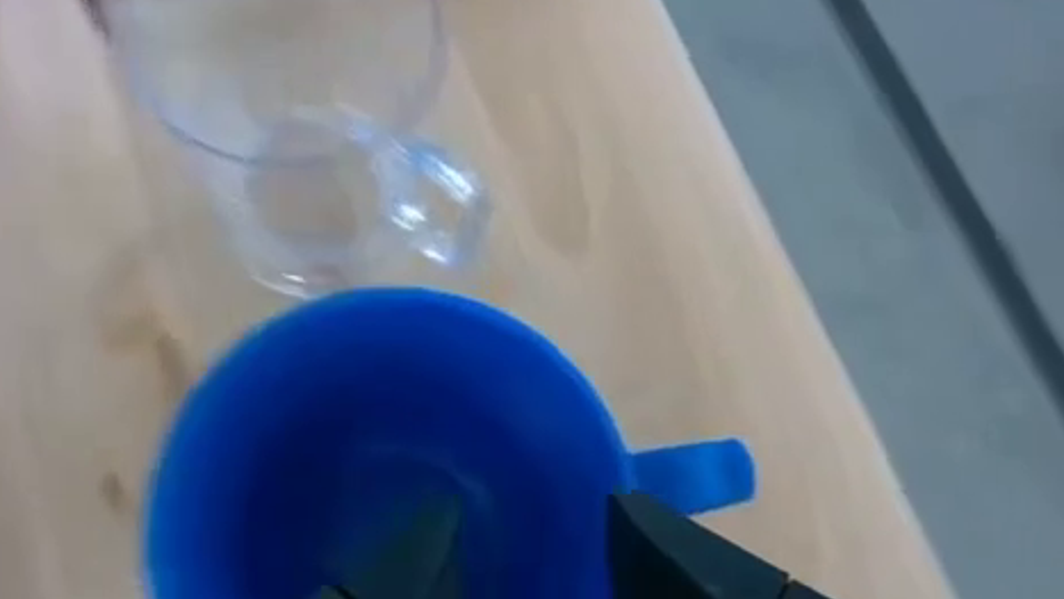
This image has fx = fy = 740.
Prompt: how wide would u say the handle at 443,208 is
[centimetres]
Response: 4.2 centimeters.

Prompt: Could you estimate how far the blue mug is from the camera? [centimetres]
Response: 15.6 centimeters.

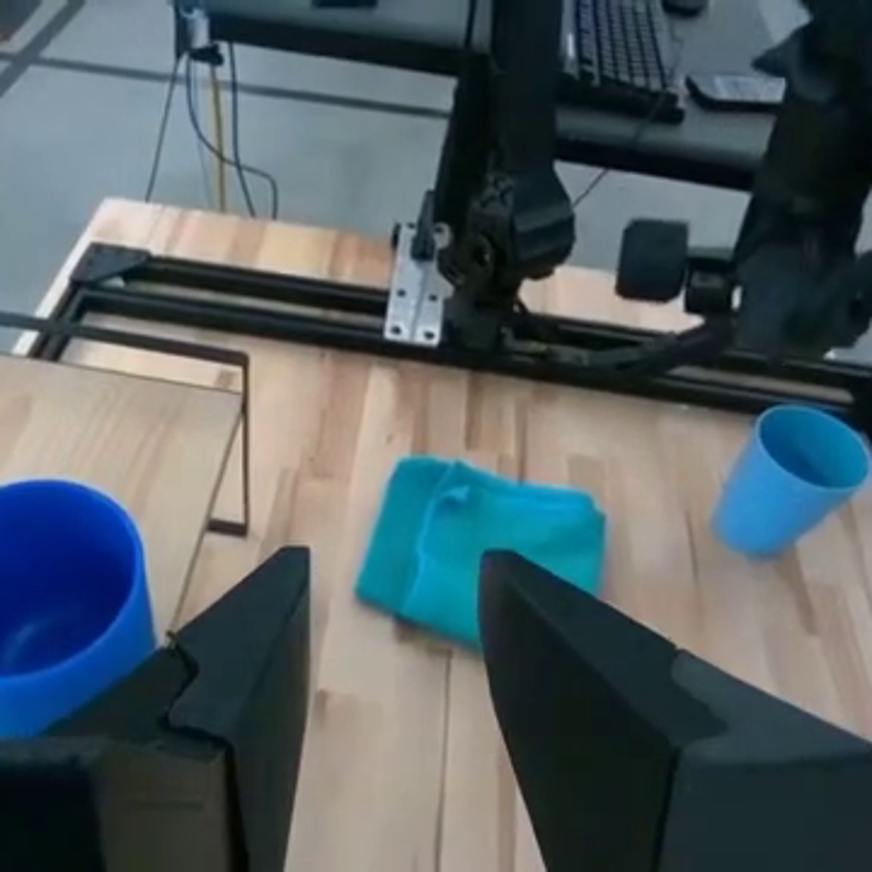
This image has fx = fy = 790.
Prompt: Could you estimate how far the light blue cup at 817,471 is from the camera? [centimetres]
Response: 57.3 centimeters.

